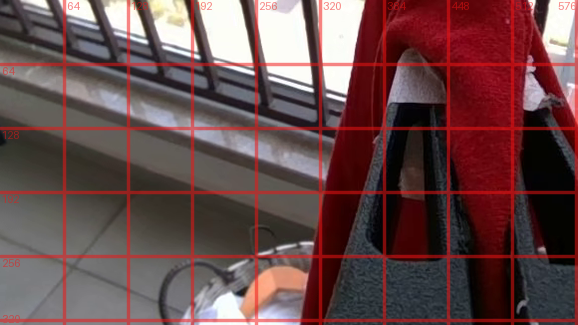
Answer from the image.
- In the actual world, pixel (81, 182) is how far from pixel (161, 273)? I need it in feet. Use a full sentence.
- The segment joining pixel (81, 182) and pixel (161, 273) has a length of 1.4 ft.
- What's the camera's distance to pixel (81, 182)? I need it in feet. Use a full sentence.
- The distance from the camera to pixel (81, 182) comes out to 6.6 ft.
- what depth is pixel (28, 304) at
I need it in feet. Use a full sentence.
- From where the picture was taken, pixel (28, 304) is about 5.8 ft away.
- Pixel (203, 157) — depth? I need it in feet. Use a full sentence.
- From where the picture was taken, pixel (203, 157) is about 5.6 ft away.
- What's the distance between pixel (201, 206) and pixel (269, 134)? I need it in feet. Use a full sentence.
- The real-world distance between pixel (201, 206) and pixel (269, 134) is approximately 1.2 ft.
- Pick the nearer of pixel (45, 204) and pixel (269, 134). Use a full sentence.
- Between pixel (45, 204) and pixel (269, 134), the one closer to the camera is pixel (269, 134).
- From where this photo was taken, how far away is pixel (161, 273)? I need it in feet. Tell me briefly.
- Pixel (161, 273) lies at roughly 5.8 ft from the camera.
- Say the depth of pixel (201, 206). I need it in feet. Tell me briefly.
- Pixel (201, 206) sits 6.1 ft from the camera.
